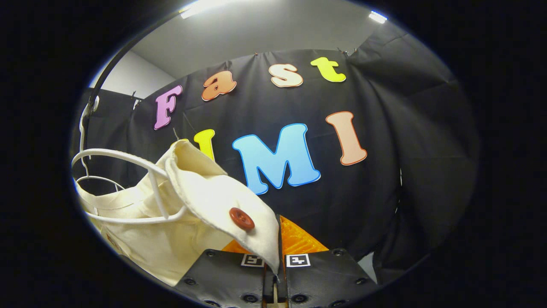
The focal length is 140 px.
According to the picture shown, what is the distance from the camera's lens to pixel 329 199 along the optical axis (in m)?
0.572

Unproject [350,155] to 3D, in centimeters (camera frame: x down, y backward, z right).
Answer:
(-0.8, -57.7, 36.0)

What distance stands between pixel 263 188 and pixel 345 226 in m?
0.509

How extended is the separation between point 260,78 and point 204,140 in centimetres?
49.0

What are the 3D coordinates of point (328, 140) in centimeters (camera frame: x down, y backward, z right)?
(-8.6, -58.9, 24.6)

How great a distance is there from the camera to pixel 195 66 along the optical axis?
60.35 inches

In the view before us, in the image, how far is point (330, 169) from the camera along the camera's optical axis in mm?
578

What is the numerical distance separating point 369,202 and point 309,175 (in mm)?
410

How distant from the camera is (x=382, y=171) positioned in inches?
22.45

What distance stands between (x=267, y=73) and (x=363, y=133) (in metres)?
0.654

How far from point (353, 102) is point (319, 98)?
21.0 centimetres

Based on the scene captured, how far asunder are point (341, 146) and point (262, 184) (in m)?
0.413

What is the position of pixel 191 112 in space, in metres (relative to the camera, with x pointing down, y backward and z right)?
(-0.290, -0.640, -0.473)

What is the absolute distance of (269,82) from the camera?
64.5 cm

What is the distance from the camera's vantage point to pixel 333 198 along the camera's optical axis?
572mm

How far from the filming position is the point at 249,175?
586 millimetres

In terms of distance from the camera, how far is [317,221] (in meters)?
0.569

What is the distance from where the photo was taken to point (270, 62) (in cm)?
67.7
